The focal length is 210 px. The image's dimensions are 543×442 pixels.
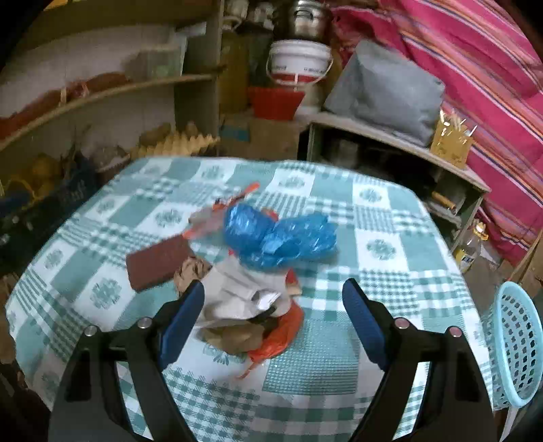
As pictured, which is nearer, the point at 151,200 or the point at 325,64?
the point at 151,200

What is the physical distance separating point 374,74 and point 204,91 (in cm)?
65.4

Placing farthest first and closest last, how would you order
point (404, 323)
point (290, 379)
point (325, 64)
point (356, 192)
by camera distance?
point (325, 64)
point (356, 192)
point (290, 379)
point (404, 323)

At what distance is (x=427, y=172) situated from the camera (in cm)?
74.0

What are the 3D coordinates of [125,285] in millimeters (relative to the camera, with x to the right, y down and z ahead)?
(-171, 72, 192)

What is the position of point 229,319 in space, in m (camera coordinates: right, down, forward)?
(-0.027, 0.061, 0.122)

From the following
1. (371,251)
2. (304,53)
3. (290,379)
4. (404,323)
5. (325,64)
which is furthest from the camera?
(325,64)

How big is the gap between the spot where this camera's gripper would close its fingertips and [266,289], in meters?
0.012

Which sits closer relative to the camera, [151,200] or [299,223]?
[299,223]

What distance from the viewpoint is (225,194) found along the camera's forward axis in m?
0.350

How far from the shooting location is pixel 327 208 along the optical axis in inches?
13.25

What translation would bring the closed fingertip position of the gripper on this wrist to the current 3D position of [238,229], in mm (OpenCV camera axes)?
(-27, -32, 31)

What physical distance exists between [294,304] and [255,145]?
2.150 feet

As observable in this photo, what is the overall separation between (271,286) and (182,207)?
237mm

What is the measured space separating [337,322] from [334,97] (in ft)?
3.022

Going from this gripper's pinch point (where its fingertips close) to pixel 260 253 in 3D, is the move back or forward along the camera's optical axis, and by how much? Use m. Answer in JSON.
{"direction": "forward", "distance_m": 0.027}

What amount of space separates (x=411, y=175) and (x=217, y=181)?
76.6cm

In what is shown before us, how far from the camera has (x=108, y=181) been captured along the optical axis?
1.515ft

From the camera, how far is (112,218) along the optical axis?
0.280 meters

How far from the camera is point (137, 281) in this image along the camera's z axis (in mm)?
191

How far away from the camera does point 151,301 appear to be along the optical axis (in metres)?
0.184

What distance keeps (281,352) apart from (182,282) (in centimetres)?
10.8

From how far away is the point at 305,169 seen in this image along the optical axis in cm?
41.5

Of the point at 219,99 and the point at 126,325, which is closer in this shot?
the point at 126,325

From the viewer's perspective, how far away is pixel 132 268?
0.201 meters

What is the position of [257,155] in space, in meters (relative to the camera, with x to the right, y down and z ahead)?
(-0.056, -0.248, 0.744)

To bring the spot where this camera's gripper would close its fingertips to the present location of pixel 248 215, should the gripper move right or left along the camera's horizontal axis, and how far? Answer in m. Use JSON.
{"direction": "left", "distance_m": 0.020}
